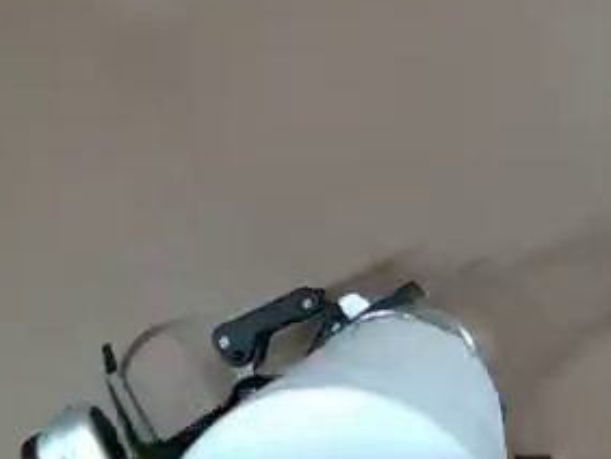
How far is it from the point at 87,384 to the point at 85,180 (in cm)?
12.2

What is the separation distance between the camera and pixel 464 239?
0.459 meters

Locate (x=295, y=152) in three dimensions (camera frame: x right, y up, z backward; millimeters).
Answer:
(-5, 45, -487)

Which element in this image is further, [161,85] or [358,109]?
[161,85]

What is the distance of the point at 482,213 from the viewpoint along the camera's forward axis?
0.456m

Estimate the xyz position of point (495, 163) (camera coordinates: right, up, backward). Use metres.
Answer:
(0.105, 0.037, -0.455)

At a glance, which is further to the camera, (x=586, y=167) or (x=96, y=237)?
(x=96, y=237)

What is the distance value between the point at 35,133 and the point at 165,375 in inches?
6.69

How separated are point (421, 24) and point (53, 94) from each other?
9.11 inches

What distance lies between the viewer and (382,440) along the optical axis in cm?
12.0

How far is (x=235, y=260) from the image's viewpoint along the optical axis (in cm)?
49.6

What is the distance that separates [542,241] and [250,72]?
0.640 feet

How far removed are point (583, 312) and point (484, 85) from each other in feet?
0.446

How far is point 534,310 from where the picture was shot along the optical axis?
44.8 centimetres

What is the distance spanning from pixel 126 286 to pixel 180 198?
0.062 metres

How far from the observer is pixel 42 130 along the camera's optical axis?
533 millimetres

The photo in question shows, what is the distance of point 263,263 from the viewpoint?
49.1 centimetres

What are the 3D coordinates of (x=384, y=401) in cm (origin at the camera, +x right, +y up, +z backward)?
(1.2, -2.5, -12.1)

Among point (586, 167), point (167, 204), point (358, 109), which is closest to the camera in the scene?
point (586, 167)

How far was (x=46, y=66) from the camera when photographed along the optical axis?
53.3 centimetres

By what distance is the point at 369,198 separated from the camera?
0.474 m

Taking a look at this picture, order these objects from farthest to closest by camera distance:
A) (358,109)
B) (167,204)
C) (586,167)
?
(167,204) > (358,109) > (586,167)

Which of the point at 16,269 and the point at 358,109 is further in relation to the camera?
the point at 16,269
